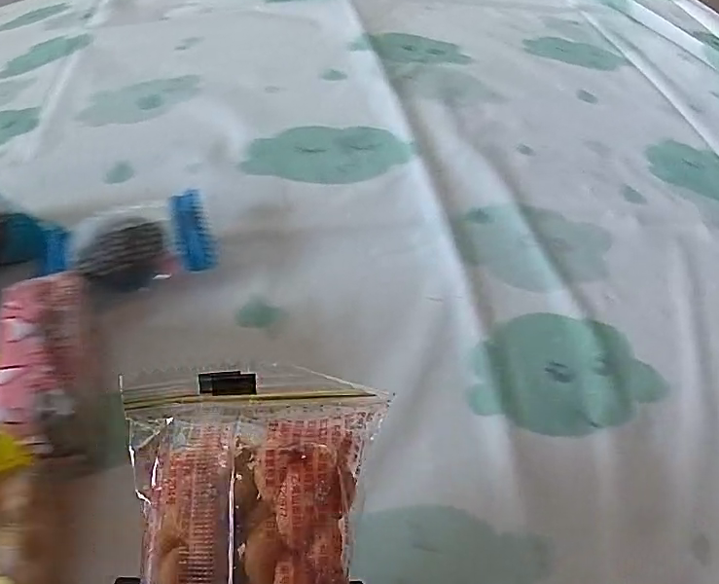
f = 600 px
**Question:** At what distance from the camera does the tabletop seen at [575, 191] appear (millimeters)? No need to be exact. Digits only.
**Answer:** 238

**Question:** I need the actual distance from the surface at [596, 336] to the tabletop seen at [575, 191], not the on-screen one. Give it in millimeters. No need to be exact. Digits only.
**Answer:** 77

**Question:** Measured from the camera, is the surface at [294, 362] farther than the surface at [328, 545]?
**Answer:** Yep

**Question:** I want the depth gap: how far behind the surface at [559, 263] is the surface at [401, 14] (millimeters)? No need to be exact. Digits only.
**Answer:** 156

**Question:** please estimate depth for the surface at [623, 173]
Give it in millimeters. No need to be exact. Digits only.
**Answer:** 251

